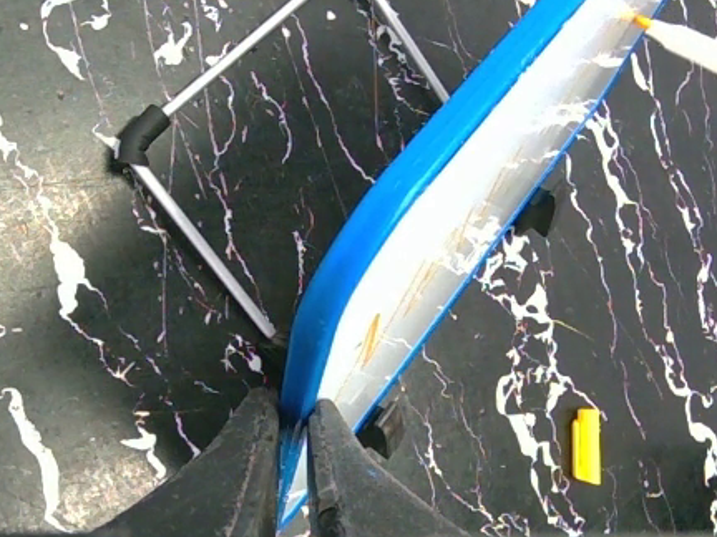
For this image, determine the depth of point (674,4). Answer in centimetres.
Around 49.3 cm
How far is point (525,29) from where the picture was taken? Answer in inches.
Around 4.5 in
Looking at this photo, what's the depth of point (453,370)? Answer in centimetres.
Around 36.1 cm
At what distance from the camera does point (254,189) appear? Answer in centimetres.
Around 30.5 cm
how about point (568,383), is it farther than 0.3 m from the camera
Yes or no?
Yes
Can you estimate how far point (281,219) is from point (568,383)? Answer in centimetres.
Around 20.0 cm
